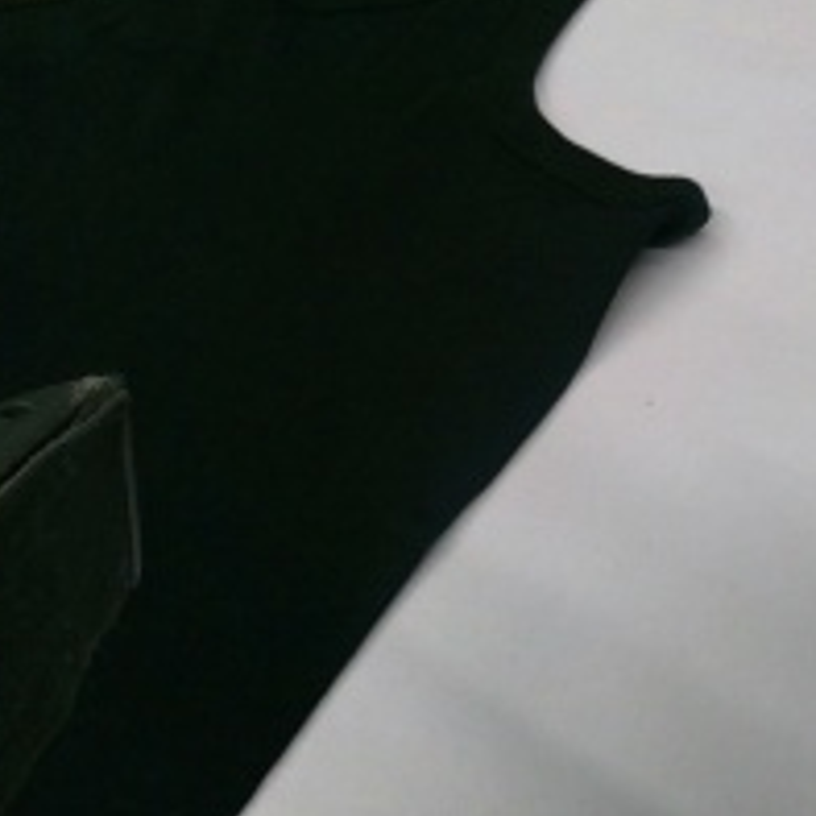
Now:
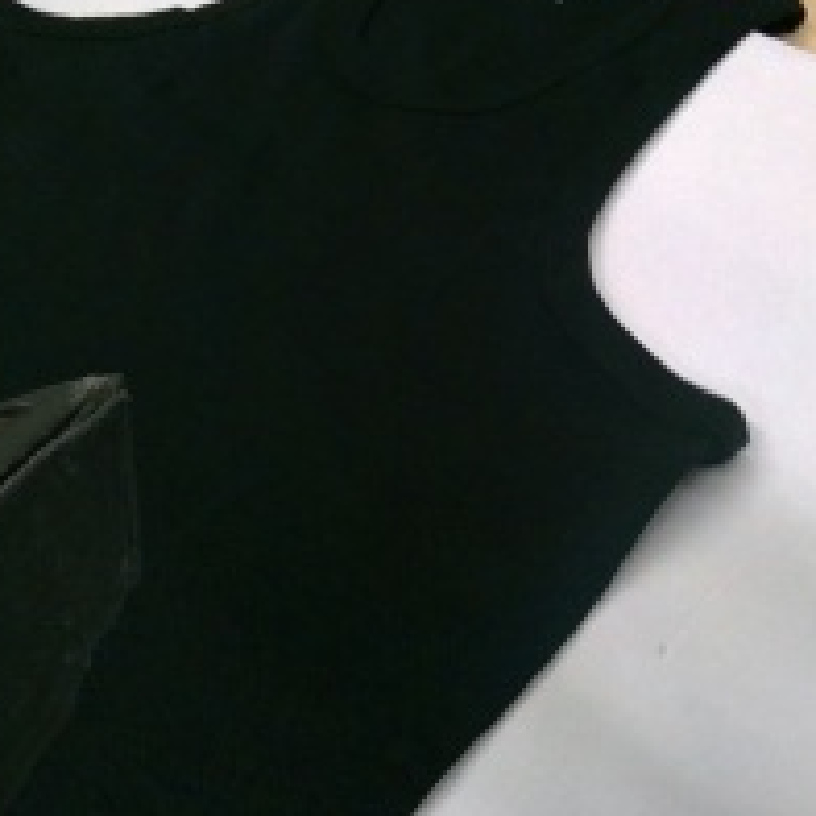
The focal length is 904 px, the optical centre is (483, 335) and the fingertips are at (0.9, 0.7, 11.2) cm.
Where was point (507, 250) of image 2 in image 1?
[454, 102]
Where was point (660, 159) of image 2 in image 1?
[597, 12]
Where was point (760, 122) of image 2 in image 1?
out of view
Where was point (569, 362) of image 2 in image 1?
[524, 178]
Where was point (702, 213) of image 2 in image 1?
[643, 47]
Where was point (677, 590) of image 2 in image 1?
[657, 349]
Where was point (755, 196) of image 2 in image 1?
[693, 28]
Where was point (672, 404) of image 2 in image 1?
[628, 192]
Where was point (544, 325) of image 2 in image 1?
[497, 153]
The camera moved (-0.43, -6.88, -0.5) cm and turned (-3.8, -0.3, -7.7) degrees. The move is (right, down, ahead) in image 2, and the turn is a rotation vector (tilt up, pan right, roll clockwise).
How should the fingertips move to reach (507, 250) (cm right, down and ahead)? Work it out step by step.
Same point in image 1: (454, 102)
Lens distortion: small
Corrected for the turn = (454, 102) rotated by (3.8, 0.3, 7.7) degrees = (494, 36)
Disparity in y = 36 − 250 = -214 px
Pixels from centre = 36 − 335 = -299 px
Depth = (focal length × move down − pixels from centre × move ahead) / disparity = (904 × (-6.88) − (-299) × (-0.5)) / (-214) = (-6219.52 − 149.5) / (-214) = -6369.02 / (-214) = 29.8 cm
Right of the camera = (x − centre x) × depth / focal length = (507 − 483) × 29.8 / 904 = 0.8 cm
Down from the camera = (y − centre y) × depth / focal length = (250 − 335) × 29.8 / 904 = -2.8 cm
From the fingertips = (right, down, depth) − fingertips = (0.8, -2.8, 29.8) − (0.9, 0.7, 11.2) = (-0.1, -3.5, 18.6) cm
Between the fingers? no
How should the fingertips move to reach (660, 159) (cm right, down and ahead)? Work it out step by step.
Same point in image 1: (597, 12)
Lens distortion: small
Corrected for the turn = (597, 12) rotated by (3.8, 0.3, 7.7) degrees = (652, -38)
Disparity in y = -38 − 159 = -197 px
Pixels from centre = -38 − 335 = -373 px
Depth = (focal length × move down − pixels from centre × move ahead) / disparity = (904 × (-6.88) − (-373) × (-0.5)) / (-197) = (-6219.52 − 186.5) / (-197) = -6406.02 / (-197) = 32.5 cm
Right of the camera = (x − centre x) × depth / focal length = (660 − 483) × 32.5 / 904 = 6.4 cm
Down from the camera = (y − centre y) × depth / focal length = (159 − 335) × 32.5 / 904 = -6.3 cm
From the fingertips = (right, down, depth) − fingertips = (6.4, -6.3, 32.5) − (0.9, 0.7, 11.2) = (5.5, -7.0, 21.3) cm
Between the fingers? no
